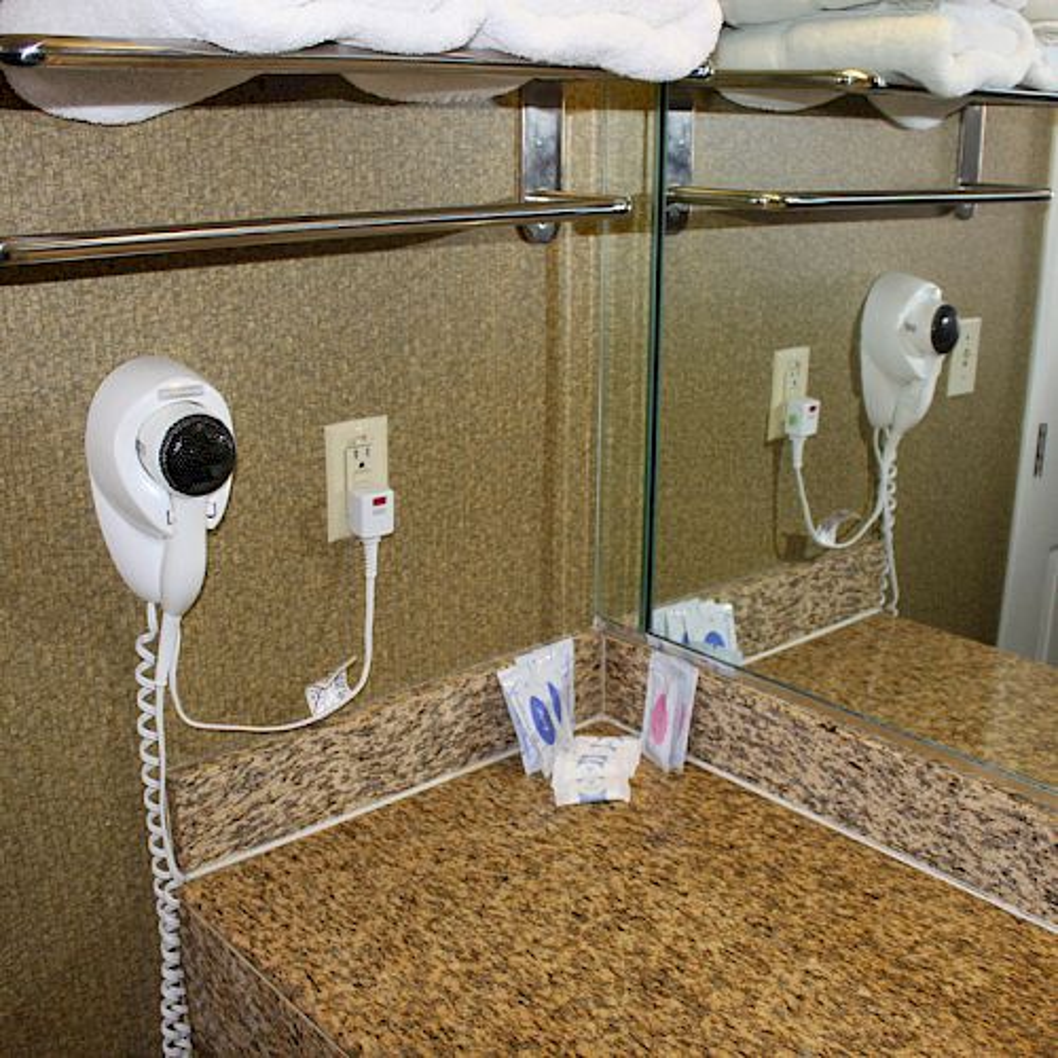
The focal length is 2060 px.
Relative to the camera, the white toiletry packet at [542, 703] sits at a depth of 2.0 meters.
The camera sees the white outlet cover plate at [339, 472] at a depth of 1.8 meters.
